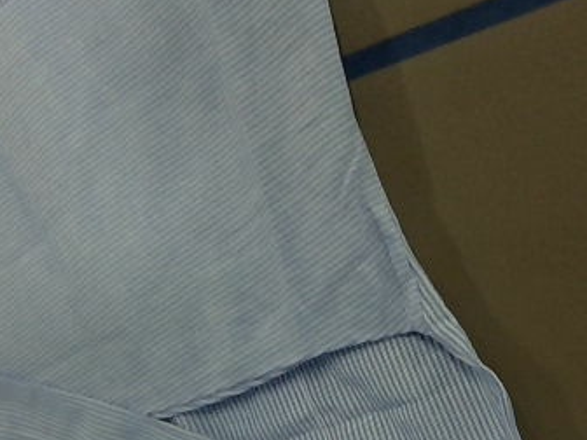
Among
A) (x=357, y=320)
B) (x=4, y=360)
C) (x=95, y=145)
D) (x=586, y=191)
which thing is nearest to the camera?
(x=586, y=191)

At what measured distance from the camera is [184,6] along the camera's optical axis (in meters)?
0.332

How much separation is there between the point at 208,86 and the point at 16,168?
4.03 inches

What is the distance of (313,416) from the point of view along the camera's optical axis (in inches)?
12.86

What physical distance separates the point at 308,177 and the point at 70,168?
0.361 feet

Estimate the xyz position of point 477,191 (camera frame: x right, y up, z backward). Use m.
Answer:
(0.070, 0.011, -0.304)

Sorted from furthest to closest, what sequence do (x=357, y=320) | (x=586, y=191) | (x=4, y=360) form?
(x=4, y=360)
(x=357, y=320)
(x=586, y=191)

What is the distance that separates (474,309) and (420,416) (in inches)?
1.89

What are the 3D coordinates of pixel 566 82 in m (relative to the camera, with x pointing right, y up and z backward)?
(0.099, 0.050, -0.291)

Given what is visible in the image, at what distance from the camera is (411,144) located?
1.020 feet

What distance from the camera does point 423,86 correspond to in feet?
1.007

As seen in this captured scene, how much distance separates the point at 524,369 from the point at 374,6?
15.0cm

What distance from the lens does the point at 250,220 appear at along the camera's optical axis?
32.8 cm

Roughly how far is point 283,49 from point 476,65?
2.88 inches

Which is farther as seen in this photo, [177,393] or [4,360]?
[4,360]

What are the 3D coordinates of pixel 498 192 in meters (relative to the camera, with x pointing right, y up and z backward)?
(0.077, 0.010, -0.301)

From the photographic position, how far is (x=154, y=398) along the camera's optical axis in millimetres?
344

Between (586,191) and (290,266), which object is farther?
(290,266)

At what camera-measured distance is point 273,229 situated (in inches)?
12.79

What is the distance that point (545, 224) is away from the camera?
11.69 inches

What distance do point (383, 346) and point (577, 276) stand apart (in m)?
0.079

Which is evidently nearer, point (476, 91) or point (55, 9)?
point (476, 91)

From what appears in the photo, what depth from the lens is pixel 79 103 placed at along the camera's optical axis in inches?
13.97
